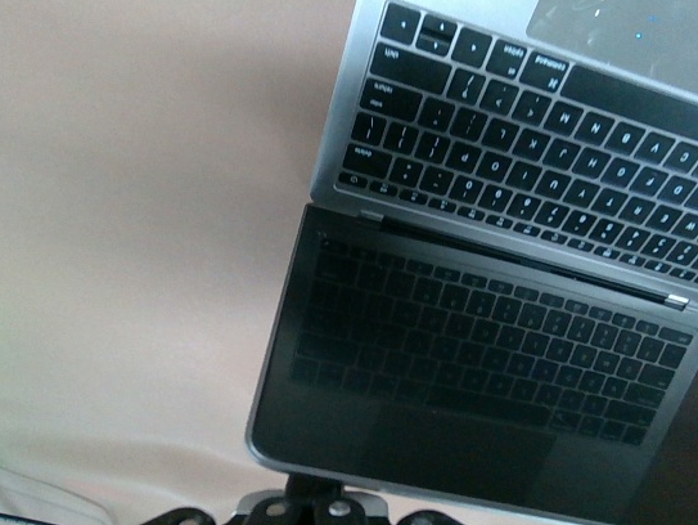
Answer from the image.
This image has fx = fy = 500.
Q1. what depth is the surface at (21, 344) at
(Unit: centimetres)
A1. 39.5 centimetres

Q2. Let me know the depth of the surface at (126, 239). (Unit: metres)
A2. 0.336 metres

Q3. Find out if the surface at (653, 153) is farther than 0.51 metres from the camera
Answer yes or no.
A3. no

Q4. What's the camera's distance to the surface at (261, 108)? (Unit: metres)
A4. 0.284 metres

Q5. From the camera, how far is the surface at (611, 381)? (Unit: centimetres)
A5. 26.8 centimetres

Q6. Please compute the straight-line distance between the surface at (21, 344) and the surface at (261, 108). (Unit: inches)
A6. 11.2 inches

